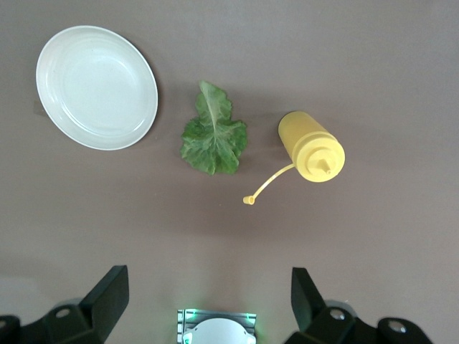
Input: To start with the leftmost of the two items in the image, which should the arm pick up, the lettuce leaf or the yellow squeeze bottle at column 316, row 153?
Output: The lettuce leaf
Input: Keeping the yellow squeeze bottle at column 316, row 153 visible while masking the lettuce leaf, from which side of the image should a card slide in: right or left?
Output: Left
